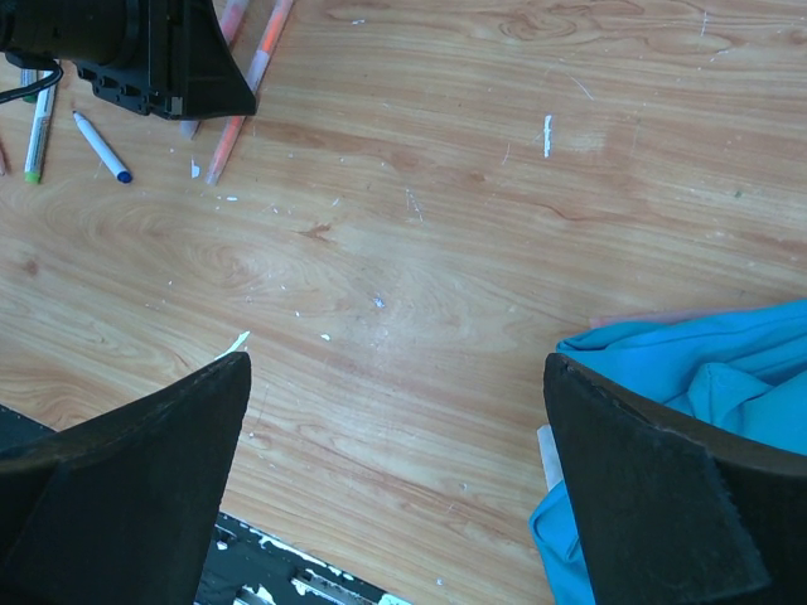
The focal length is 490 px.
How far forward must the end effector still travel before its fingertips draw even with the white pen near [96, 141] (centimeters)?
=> Along where the gripper points, the separation between its tips and the white pen near [96, 141] is 26.5 cm.
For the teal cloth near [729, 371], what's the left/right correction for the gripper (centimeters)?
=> To line the gripper up with the teal cloth near [729, 371], it needs to move 15.8 cm to the right.
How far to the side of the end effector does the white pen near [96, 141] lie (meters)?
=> The off-center distance of the white pen near [96, 141] from the gripper centerline is 0.236 m to the left.
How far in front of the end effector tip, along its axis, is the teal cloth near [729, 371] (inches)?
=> The teal cloth near [729, 371] lies ahead of the gripper tips, along the gripper axis, by 1.5 in.
